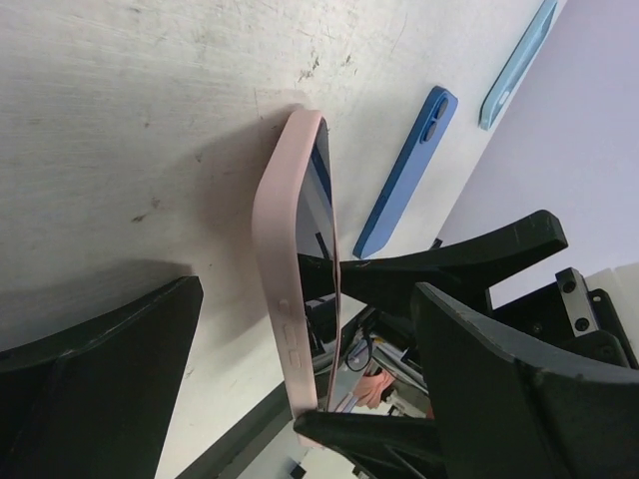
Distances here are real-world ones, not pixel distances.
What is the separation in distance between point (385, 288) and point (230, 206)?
108 mm

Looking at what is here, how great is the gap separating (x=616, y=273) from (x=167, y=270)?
191mm

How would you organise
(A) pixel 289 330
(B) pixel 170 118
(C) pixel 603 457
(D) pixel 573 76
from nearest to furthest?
(C) pixel 603 457, (B) pixel 170 118, (A) pixel 289 330, (D) pixel 573 76

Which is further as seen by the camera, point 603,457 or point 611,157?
point 611,157

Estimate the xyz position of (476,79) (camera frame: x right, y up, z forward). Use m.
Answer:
(0.150, 0.156, 0.368)

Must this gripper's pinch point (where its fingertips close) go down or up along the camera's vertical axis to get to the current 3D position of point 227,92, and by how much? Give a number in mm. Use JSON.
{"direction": "up", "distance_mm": 62}

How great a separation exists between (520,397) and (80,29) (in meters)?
0.109

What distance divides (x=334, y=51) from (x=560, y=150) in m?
0.674

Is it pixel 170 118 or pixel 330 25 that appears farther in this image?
pixel 330 25

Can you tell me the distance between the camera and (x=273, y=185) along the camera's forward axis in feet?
0.370

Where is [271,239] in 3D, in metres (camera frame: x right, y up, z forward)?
(-0.013, 0.001, 0.112)

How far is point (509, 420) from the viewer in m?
0.075

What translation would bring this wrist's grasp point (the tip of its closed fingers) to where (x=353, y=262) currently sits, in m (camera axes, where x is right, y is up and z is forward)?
(0.025, 0.007, 0.069)

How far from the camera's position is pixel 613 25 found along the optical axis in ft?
1.977

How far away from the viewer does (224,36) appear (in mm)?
105

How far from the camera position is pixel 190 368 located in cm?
19.0

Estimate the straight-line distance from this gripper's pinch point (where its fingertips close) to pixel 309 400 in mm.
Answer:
52

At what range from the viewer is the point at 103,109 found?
88 mm

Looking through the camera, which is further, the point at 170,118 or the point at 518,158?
the point at 518,158

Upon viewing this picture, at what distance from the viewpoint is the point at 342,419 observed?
0.539 ft

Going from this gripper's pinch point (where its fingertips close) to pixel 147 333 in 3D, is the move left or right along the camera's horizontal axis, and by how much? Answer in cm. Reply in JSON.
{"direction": "left", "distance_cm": 4.1}

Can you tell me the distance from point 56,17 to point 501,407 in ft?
0.373

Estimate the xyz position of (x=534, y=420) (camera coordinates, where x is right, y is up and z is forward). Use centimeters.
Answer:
(3.7, -3.0, 6.6)

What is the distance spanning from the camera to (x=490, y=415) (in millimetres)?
83

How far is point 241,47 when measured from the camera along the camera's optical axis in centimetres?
11.2

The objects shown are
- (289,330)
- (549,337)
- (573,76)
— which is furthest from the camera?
(573,76)

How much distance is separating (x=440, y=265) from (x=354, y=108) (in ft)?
0.300
